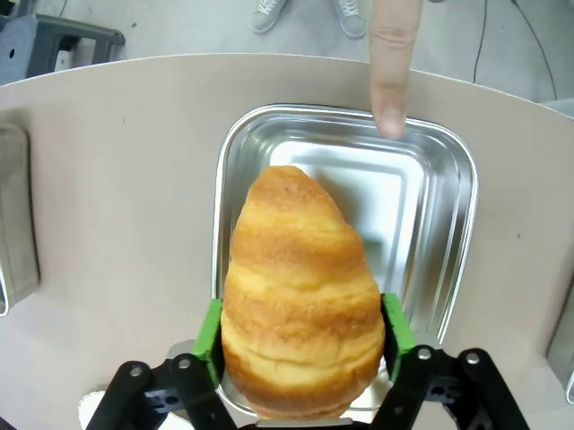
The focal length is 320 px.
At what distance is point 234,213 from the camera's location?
16.9cm

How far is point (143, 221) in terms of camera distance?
22.7 centimetres

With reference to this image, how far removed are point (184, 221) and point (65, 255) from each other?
13.6 cm

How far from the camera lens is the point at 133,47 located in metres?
1.090

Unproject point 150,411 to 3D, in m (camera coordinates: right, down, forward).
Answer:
(-0.046, 0.063, 0.088)

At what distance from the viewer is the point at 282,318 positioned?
0.317 feet

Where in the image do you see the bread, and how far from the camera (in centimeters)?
(300, 296), 9.9 centimeters

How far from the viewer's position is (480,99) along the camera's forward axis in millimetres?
176

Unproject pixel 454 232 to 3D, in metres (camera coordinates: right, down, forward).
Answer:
(0.087, 0.006, 0.153)

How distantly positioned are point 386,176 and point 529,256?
13.0 cm

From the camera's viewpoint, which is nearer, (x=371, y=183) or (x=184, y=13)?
(x=371, y=183)

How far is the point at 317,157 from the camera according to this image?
0.196 metres

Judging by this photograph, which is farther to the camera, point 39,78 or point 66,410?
point 66,410

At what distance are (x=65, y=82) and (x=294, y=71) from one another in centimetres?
19.6

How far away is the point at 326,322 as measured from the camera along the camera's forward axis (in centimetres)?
9.7

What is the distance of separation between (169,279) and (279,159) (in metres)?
0.124

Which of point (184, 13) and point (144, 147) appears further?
point (184, 13)

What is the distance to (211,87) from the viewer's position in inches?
7.83
